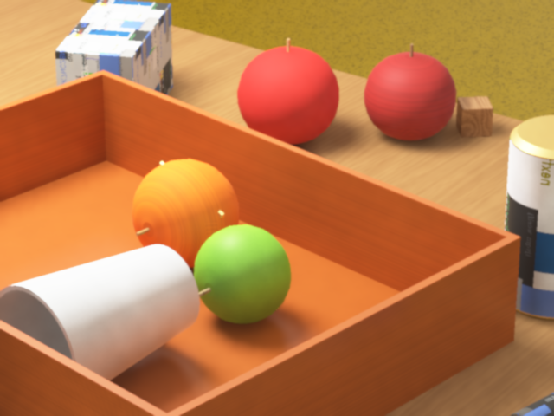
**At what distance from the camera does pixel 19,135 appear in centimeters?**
around 136.6 centimetres

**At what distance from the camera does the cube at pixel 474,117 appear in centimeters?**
around 147.9 centimetres

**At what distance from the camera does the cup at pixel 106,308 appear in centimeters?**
around 109.4 centimetres

